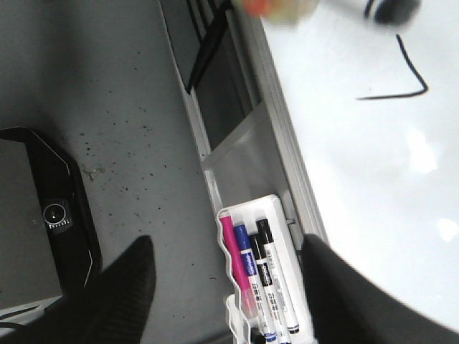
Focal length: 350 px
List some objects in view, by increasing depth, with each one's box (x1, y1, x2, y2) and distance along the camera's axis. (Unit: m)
- blue marker: [235, 224, 277, 343], 0.425 m
- pink marker: [219, 211, 257, 318], 0.427 m
- black marker: [250, 234, 291, 344], 0.439 m
- white plastic tray: [216, 195, 316, 344], 0.449 m

